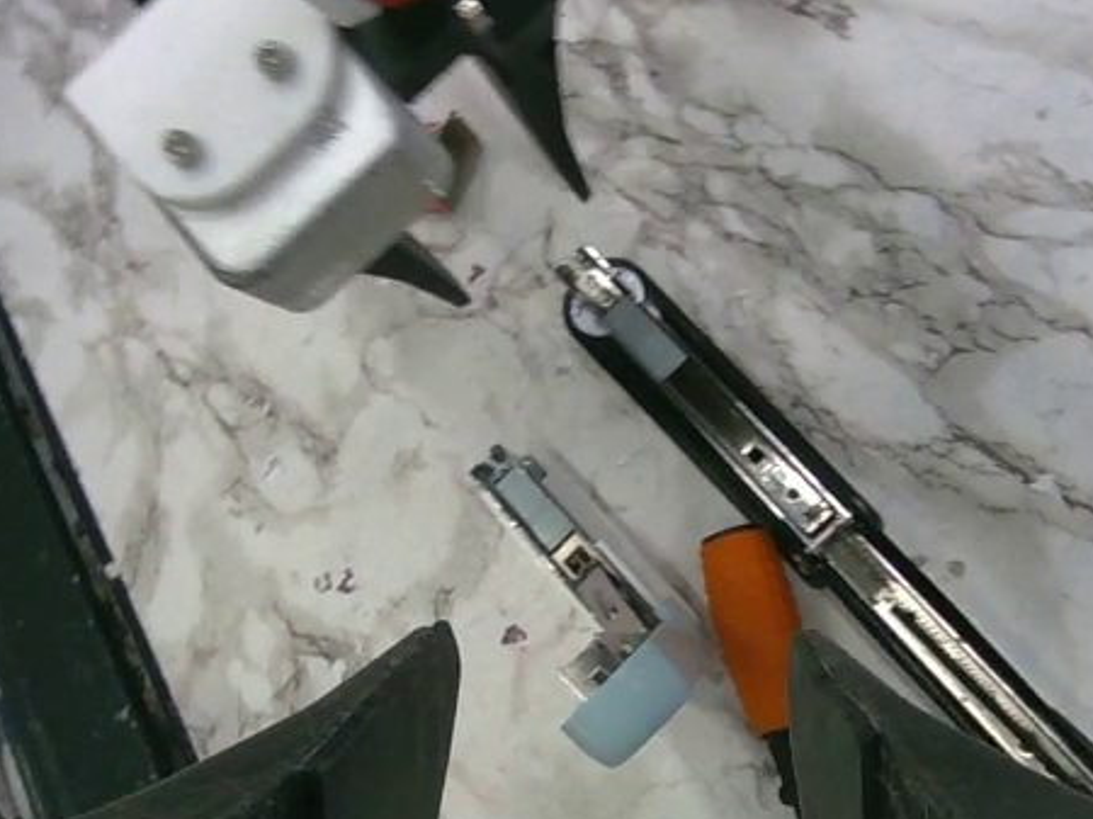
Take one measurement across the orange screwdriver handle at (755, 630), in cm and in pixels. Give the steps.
Physical size: about 2.5 cm
Endpoints: (719, 641), (798, 617)
Size in pixels = sqrt((798 - 719)^2 + (641 - 617)^2) = 83 px
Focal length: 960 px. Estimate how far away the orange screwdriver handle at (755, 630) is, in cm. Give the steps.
Depth = focal length * physical size / size in pixels = 960 * 2.5 / 83 = 28.9 cm
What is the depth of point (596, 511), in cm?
33.9
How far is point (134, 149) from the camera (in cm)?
14.5
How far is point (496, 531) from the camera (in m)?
0.359
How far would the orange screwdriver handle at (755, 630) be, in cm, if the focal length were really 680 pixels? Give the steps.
Depth = focal length * physical size / size in pixels = 680 * 2.5 / 83 = 20.5 cm
